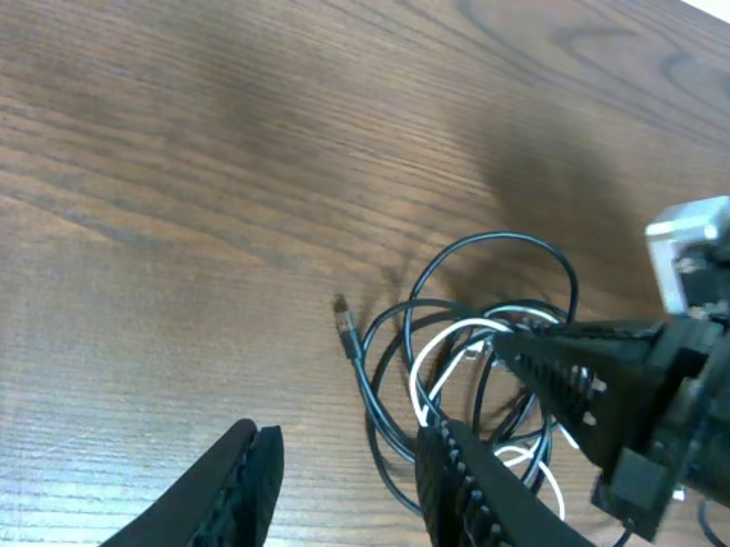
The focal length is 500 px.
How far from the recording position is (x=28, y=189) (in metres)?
0.263

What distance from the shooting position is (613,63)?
46.8cm

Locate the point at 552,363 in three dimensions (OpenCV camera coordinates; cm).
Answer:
(9.5, 4.6, 25.2)

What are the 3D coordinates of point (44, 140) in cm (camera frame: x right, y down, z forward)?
(-18.0, -7.5, 27.0)

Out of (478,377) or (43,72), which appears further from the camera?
(478,377)

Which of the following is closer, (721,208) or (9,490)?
(721,208)

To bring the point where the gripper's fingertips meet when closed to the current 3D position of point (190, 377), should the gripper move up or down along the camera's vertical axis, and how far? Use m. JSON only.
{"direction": "down", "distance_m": 0.026}

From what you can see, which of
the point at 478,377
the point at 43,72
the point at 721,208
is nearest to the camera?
the point at 721,208

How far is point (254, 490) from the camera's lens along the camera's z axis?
8.7 centimetres

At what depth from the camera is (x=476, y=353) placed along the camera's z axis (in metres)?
0.359

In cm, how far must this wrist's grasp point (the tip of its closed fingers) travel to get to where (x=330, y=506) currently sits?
23.5

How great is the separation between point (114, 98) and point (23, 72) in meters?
0.048

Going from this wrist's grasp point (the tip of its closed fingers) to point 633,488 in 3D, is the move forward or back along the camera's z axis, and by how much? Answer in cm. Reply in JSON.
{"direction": "forward", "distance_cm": 10.6}

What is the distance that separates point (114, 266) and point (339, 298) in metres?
0.136

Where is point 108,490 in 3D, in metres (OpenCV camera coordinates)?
(-0.137, 0.116, 0.257)

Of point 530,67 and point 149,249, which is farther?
point 530,67

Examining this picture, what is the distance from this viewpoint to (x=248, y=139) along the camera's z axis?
31.7 cm

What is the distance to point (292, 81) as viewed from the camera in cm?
33.5

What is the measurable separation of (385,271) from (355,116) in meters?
0.112

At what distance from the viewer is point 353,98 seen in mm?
352

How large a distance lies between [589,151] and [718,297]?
11.21 inches

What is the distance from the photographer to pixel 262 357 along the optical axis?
0.299 m

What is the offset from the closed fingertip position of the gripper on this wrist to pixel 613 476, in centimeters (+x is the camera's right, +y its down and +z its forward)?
(10.9, 5.2, 11.6)

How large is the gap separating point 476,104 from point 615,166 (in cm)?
14.9

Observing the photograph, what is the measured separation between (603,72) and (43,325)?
0.490 m

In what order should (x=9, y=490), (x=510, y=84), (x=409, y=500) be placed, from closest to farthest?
(x=9, y=490), (x=409, y=500), (x=510, y=84)

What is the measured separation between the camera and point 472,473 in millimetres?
73
